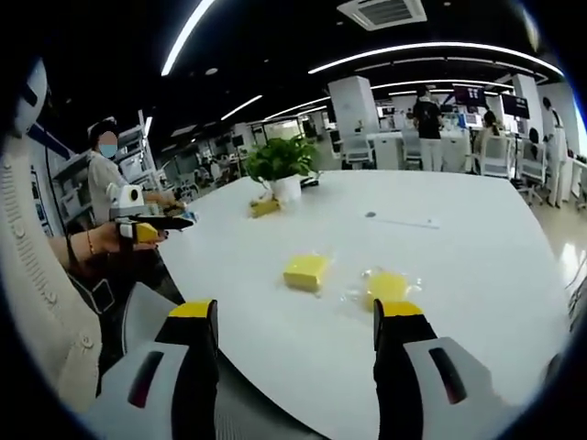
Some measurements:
the point at x=318, y=60 or the point at x=318, y=346 farther away = The point at x=318, y=60
measured depth of the point at x=187, y=142 = 5.0 m
the point at x=229, y=157 → the point at x=288, y=113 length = 2.3 m
range the point at x=318, y=60 to the point at x=187, y=142 = 4.4 m
lens-to-point at x=288, y=113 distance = 5.4 m
the point at x=421, y=106 range from camera = 1.9 m
the point at x=364, y=119 depth (from camera) = 4.6 m
Euclidean distance the point at x=364, y=119 to the point at x=318, y=346 = 5.5 m
